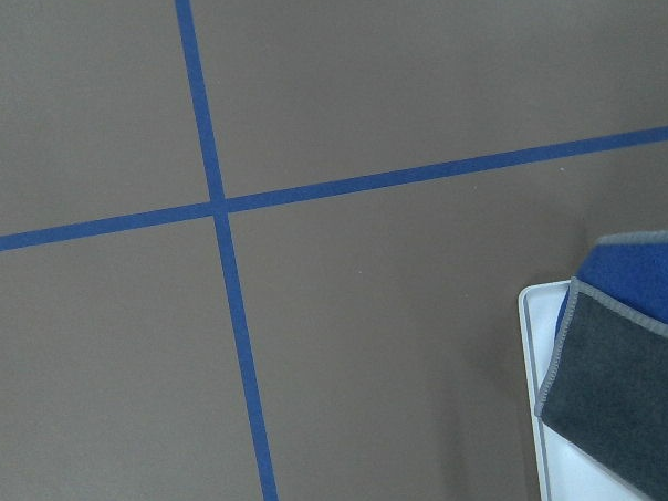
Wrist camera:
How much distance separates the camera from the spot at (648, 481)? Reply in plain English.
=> Relative to the camera, the spot at (648, 481) sits at a depth of 28 centimetres.
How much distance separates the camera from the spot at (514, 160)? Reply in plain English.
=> Relative to the camera, the spot at (514, 160) sits at a depth of 37 centimetres.
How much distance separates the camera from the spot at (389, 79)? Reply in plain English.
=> Relative to the camera, the spot at (389, 79) sits at a depth of 36 centimetres.
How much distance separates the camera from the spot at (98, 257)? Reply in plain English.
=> Relative to the camera, the spot at (98, 257) sits at a depth of 36 centimetres.
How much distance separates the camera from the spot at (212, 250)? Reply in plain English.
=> Relative to the camera, the spot at (212, 250) sits at a depth of 36 centimetres.
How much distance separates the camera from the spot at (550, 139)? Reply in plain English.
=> Relative to the camera, the spot at (550, 139) sits at a depth of 37 centimetres.
